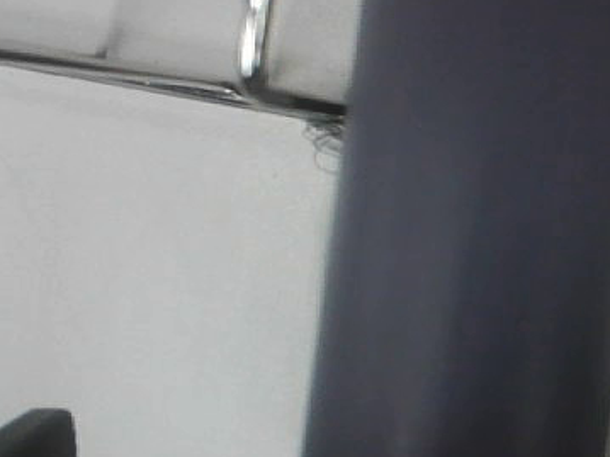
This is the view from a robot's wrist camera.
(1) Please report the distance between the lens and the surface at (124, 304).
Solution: ~204 millimetres
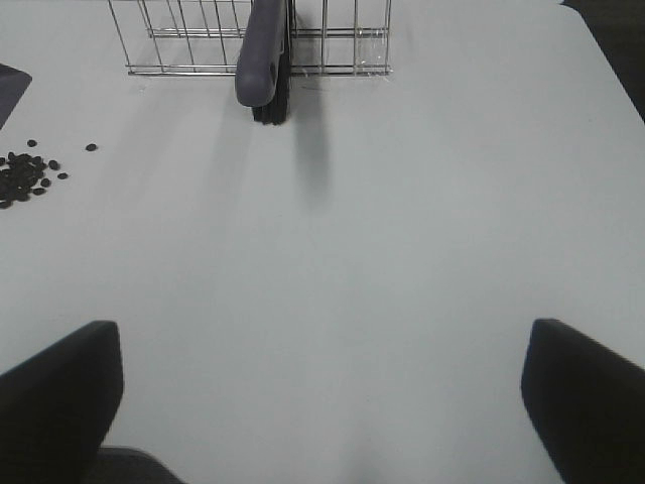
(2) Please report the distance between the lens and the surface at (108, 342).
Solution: ~112 millimetres
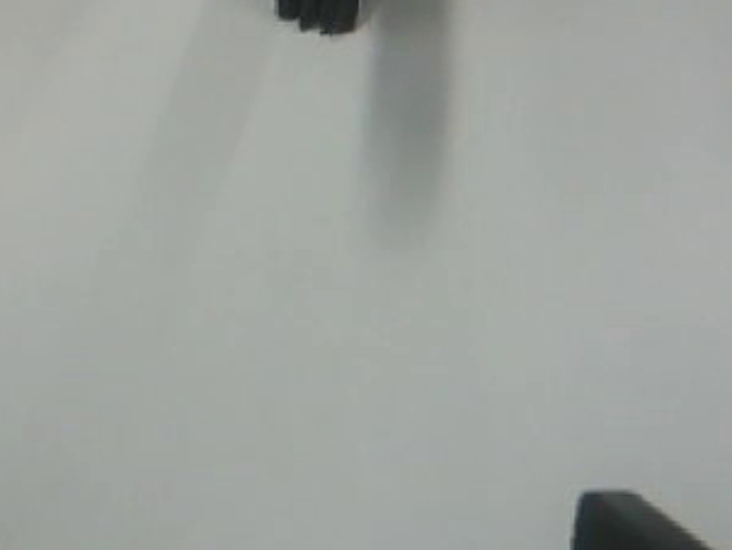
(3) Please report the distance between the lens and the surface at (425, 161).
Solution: ~480 millimetres
